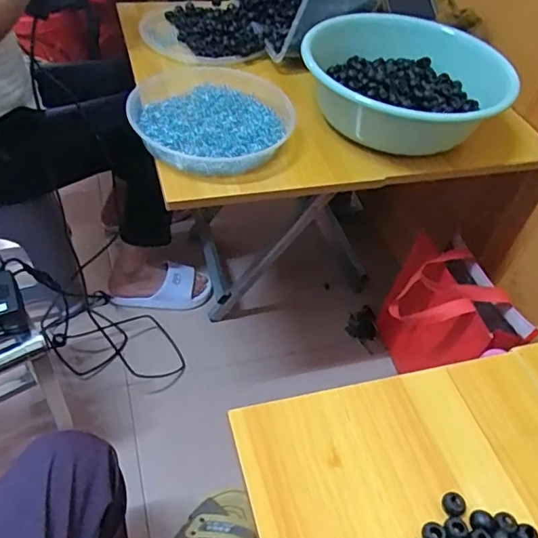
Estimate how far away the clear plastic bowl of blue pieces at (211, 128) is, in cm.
73.2
